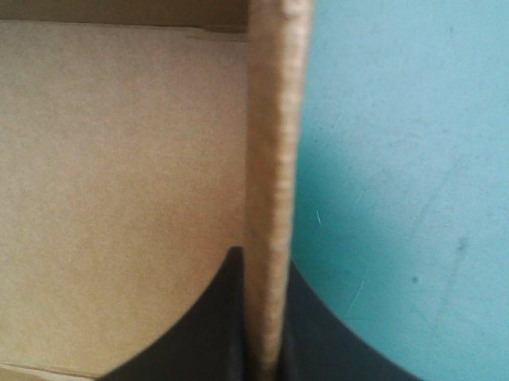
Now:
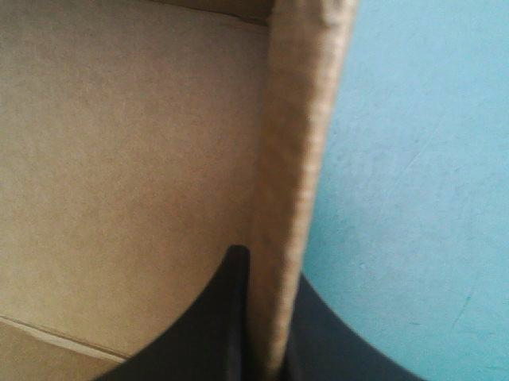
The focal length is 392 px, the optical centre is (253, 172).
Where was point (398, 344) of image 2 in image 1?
hidden
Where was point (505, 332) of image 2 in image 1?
[388, 315]
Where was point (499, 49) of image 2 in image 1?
[382, 55]
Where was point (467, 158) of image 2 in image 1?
[352, 154]
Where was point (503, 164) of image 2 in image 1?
[385, 159]
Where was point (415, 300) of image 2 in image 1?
hidden
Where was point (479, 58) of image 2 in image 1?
[363, 64]
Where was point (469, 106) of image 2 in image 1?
[354, 108]
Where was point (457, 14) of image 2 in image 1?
[344, 27]
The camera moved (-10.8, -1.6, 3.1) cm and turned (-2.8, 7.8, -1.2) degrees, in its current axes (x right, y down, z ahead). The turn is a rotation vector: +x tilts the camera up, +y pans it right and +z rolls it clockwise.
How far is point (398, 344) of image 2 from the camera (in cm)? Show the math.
In image 1: hidden, so can't triangulate
Depth by eye ≈ 25.8 cm
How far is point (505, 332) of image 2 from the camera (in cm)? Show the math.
In image 1: (388, 315)
Lens distortion: small
Corrected for the turn = (388, 315) rotated by (2.8, -7.8, 1.2) degrees = (326, 291)
Disparity in x = 326 − 505 = -179 px
Pixels from centre = 326 − 253 = 73 px
Depth = (focal length × move right − pixels from centre × move ahead) / disparity = (392 × (-10.8) − 73 × 3.1) / (-179) = (-4233.6 − 226.3) / (-179) = -4459.9 / (-179) = 24.9 cm
